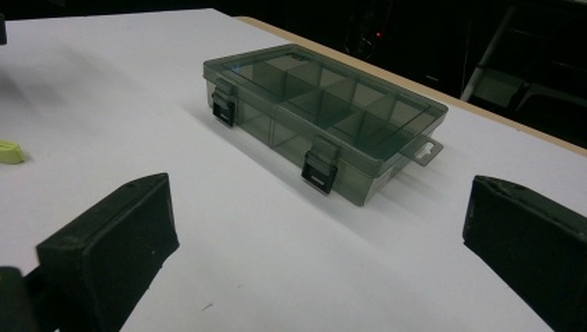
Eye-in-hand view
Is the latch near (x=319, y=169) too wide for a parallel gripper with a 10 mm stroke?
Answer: yes
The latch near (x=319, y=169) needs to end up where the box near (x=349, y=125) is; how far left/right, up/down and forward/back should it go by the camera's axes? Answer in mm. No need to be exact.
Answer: right by 28 mm, then up by 37 mm, then forward by 29 mm
